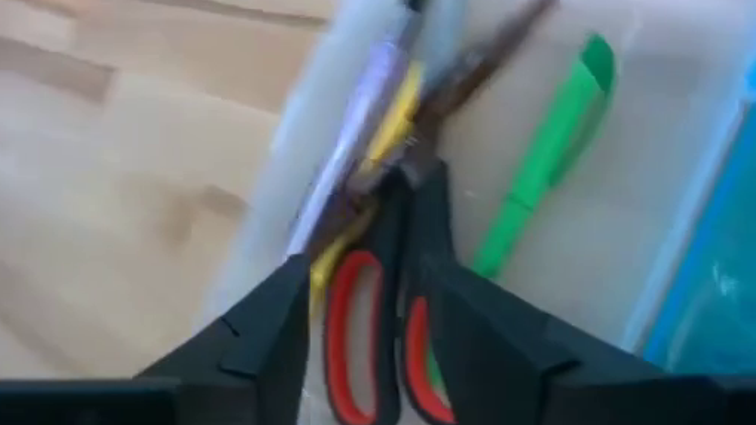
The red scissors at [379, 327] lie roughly 65 mm from the fingertips.
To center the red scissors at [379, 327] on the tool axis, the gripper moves 5 mm right and 45 mm down.
